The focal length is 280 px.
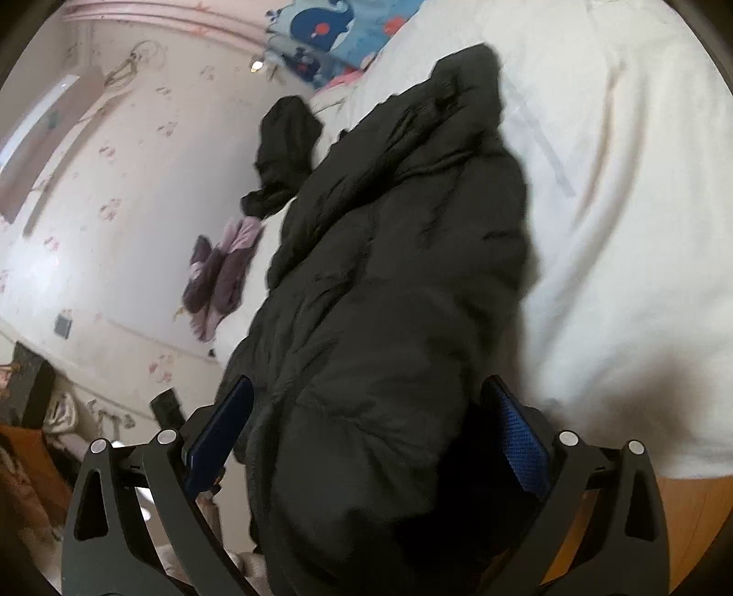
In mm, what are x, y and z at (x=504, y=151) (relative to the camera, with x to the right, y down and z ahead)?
(118, -122, 194)

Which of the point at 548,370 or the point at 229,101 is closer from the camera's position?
the point at 548,370

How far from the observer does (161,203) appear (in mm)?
1009

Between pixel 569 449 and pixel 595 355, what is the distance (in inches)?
2.71

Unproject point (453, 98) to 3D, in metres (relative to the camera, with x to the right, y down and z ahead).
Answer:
(0.096, -0.213, 0.240)

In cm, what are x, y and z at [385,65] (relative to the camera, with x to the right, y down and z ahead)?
(6.9, -75.6, 69.6)

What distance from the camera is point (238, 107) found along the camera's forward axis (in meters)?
1.244

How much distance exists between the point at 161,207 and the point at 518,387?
1.417 metres

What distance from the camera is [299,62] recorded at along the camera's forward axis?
92.6cm

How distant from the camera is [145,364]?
898 mm

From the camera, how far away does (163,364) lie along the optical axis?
941 mm

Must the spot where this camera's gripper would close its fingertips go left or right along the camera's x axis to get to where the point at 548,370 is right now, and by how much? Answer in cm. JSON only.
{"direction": "right", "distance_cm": 9.2}

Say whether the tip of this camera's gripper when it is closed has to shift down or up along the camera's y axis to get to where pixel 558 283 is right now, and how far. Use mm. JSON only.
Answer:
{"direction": "up", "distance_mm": 44}

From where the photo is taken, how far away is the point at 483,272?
148 mm

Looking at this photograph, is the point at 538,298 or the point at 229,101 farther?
the point at 229,101

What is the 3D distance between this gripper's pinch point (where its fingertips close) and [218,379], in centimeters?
116.1

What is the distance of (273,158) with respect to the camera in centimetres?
88.8

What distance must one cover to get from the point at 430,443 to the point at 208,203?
54.43 inches

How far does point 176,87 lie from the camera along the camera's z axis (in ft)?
3.358

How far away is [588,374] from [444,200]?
0.175 m

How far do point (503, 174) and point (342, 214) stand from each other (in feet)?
0.625

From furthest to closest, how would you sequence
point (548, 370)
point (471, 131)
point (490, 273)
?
1. point (471, 131)
2. point (490, 273)
3. point (548, 370)

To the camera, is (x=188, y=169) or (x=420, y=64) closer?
(x=420, y=64)

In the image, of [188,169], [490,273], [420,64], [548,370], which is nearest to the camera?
[548,370]

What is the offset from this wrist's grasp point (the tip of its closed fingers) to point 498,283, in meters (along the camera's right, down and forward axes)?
(0.073, -0.044, 0.016)

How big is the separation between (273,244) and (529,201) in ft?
2.506

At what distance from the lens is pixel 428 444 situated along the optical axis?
3.14 inches
